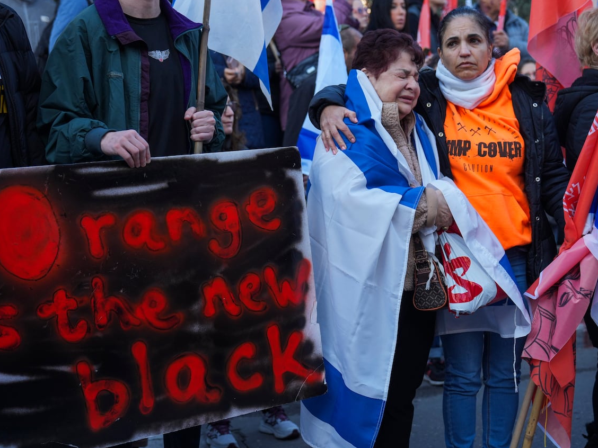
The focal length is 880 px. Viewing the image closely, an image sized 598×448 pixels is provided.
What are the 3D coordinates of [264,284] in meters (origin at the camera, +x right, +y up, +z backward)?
(-0.12, -0.21, -3.11)

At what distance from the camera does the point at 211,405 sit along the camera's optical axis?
3033 mm

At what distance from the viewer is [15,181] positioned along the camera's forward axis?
2.76 m

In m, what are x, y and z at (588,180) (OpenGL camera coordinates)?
(1.09, 0.16, -3.28)

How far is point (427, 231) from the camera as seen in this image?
3223 millimetres

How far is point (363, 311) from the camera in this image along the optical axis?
123 inches

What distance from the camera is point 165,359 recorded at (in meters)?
2.96

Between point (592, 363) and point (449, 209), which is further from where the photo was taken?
point (592, 363)

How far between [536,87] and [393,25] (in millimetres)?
3236

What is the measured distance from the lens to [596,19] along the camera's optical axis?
368 centimetres

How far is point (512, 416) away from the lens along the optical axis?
358 cm

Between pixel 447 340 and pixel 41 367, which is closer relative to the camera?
pixel 41 367

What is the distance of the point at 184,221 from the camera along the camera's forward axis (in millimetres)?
2991

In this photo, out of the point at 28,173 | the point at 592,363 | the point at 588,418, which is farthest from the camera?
the point at 592,363

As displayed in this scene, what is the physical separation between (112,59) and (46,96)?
26 cm

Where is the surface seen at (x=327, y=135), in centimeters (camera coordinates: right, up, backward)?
(11, 33, -326)

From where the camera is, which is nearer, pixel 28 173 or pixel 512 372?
pixel 28 173

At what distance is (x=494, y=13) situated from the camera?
25.4ft

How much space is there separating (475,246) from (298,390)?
32.5 inches

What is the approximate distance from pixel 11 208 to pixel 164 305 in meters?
0.58

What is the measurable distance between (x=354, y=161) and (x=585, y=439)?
2214 millimetres

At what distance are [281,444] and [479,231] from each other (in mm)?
1875

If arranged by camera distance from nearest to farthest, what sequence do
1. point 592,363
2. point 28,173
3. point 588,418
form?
point 28,173
point 588,418
point 592,363
